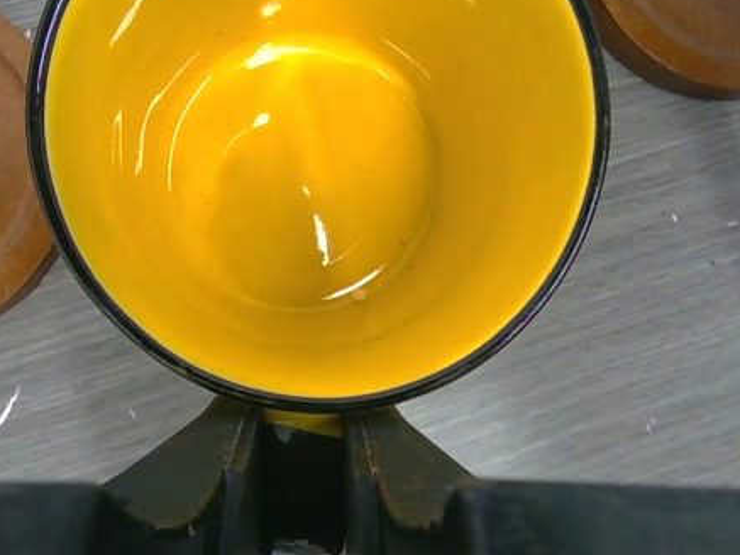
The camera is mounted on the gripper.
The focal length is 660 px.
How far back from the lens is the point at (185, 144)? No need to be exact. Answer in a sentence. The point at (185, 144) has a depth from the camera of 13 centimetres.
Depth estimate for the point at (434, 246), please. No need to be exact. Answer in a sentence. The depth of the point at (434, 246) is 13 centimetres.
camera-to-point at (36, 361) minus camera-to-point at (237, 359)? No need to be exact. Answer in a sentence. Relative to the point at (237, 359), the point at (36, 361) is further back by 9 centimetres.
How far is the point at (478, 244) from where the picture was taken? No need to be exact. Answer in a sentence. The point at (478, 244) appears at a camera distance of 12 centimetres.
What's the camera's distance to the point at (141, 283)? No need to be exact. Answer in a sentence. The distance from the camera to the point at (141, 283) is 11 centimetres.
Quick one: depth of the point at (700, 82)? No need to be exact. Answer in a sentence. From where the picture was taken, the point at (700, 82) is about 23 centimetres away.
Please estimate how far the point at (478, 244) lies from the point at (237, 359). No need to be exact. Answer in a sentence. From the point at (478, 244) to the point at (237, 359) it is 5 centimetres.
